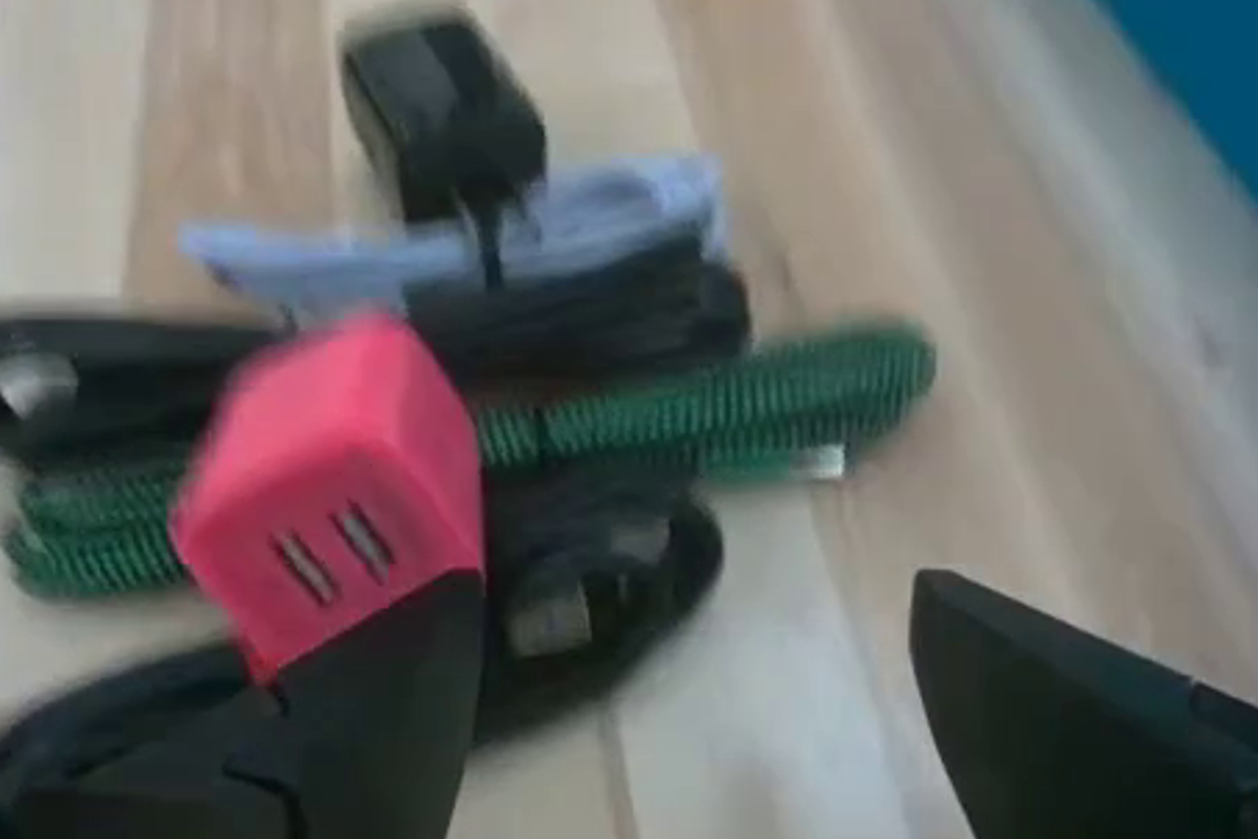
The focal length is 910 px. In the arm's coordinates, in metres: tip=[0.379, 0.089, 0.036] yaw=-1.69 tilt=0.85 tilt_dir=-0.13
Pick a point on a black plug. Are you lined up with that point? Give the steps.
Black plug: pixel (440, 109)
Going straight down, the gripper lands at: (675, 701)
Offset right in the picture ≈ -0.046 m
Offset up in the picture ≈ 0.109 m
Picture right, in the arm's axes = (cos(yaw), sin(yaw)) = (cos(-1.69), sin(-1.69)) = (-0.119, -0.993)
Picture up, in the arm's axes = (-sin(yaw), cos(yaw)) = (0.993, -0.119)
Move = offset right × picture right + offset up × picture up = -0.046 × (-0.119, -0.993) + 0.109 × (0.993, -0.119) = (0.114, 0.033) m
New position = tip + move = (0.379, 0.089) + (0.114, 0.033) = (0.493, 0.122) m
Distance to move = √(0.114² + 0.033²) = 0.119 m
Lined up (within 0.02 m)? 0.119 ≥ 0.02, so no
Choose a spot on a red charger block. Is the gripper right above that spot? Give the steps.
Red charger block: pixel (329, 484)
Going straight down, the gripper lands at: (675, 701)
Offset right in the picture ≈ -0.047 m
Offset up in the picture ≈ 0.015 m
Picture right, in the arm's axes = (cos(yaw), sin(yaw)) = (cos(-1.69), sin(-1.69)) = (-0.119, -0.993)
Picture up, in the arm's axes = (-sin(yaw), cos(yaw)) = (0.993, -0.119)
Move = offset right × picture right + offset up × picture up = -0.047 × (-0.119, -0.993) + 0.015 × (0.993, -0.119) = (0.020, 0.045) m
New position = tip + move = (0.379, 0.089) + (0.020, 0.045) = (0.399, 0.134) m
Distance to move = √(0.020² + 0.045²) = 0.049 m
Lined up (within 0.02 m)? 0.049 ≥ 0.02, so no
